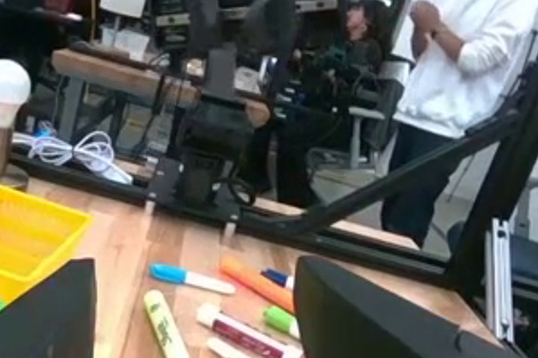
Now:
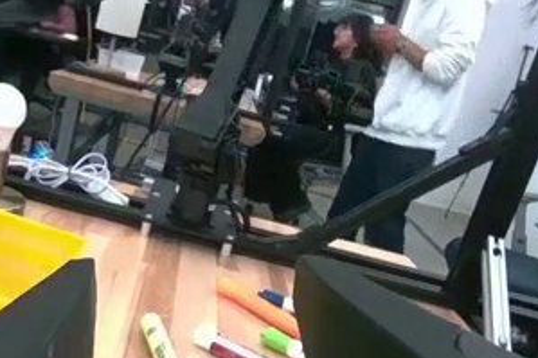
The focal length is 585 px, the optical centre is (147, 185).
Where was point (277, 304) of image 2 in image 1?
[280, 284]
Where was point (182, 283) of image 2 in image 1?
[185, 261]
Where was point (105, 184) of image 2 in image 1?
[108, 163]
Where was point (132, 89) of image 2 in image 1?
[136, 69]
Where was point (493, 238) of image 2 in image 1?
[498, 220]
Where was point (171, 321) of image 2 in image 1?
[175, 298]
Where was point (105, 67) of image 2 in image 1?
[109, 47]
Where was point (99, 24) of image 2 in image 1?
[104, 3]
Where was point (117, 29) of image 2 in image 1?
[122, 9]
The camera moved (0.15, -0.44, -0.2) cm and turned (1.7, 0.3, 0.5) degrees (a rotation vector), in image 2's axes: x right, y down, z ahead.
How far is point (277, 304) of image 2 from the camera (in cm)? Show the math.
Match in image 1: (280, 284)
Lens distortion: small
Without the rotation = (280, 284) rotated by (-1.7, -0.3, -0.5) degrees = (278, 301)
Parallax in y = 301 - 304 = -3 px, too small to triangulate
Depth by eye: about 61.6 cm
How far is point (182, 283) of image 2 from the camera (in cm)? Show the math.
Match in image 1: (185, 261)
Lens distortion: small
Without the rotation = (185, 261) rotated by (-1.7, -0.3, -0.5) degrees = (183, 278)
Parallax in y = 278 - 283 = -5 px, too small to triangulate
Depth by eye: about 63.7 cm
